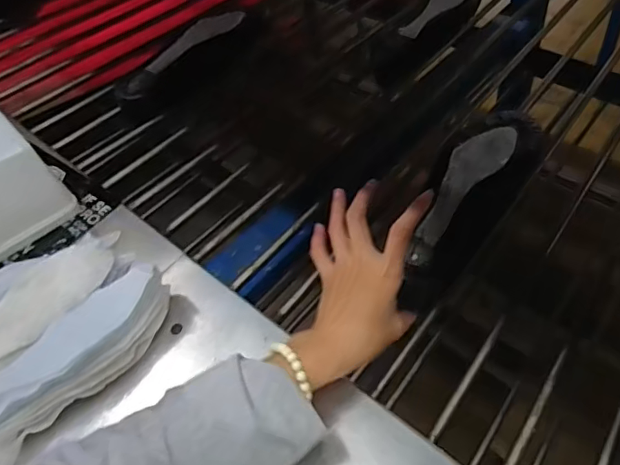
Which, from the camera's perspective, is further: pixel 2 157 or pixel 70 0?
pixel 70 0

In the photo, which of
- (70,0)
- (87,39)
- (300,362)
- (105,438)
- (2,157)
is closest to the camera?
(105,438)

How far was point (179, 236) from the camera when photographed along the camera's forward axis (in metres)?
0.93

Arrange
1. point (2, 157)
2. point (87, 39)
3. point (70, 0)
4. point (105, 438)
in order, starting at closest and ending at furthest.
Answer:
1. point (105, 438)
2. point (2, 157)
3. point (87, 39)
4. point (70, 0)

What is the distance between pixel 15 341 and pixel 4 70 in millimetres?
660

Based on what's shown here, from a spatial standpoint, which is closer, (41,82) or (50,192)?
(50,192)

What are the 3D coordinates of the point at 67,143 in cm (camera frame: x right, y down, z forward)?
(-34.3, -13.6, 79.1)

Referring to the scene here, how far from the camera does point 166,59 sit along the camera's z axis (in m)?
0.81

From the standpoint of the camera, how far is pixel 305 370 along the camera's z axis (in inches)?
16.20

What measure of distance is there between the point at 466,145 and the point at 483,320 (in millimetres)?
407

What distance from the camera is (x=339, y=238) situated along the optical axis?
479 mm

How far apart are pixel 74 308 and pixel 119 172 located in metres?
0.30

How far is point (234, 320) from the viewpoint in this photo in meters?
0.51

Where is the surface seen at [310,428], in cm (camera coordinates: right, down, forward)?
(0.5, 13.2, 37.7)

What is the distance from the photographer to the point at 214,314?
52.3cm

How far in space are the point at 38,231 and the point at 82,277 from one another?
12.0 cm

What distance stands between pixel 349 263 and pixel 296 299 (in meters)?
0.13

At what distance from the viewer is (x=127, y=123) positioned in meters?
0.81

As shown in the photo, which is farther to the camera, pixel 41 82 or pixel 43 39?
pixel 43 39

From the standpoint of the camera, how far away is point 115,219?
2.041 ft

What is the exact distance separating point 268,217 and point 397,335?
401 mm

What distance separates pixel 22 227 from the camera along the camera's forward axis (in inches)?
23.33

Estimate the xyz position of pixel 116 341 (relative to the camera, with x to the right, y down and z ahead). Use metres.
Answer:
(-0.158, 0.087, 0.484)
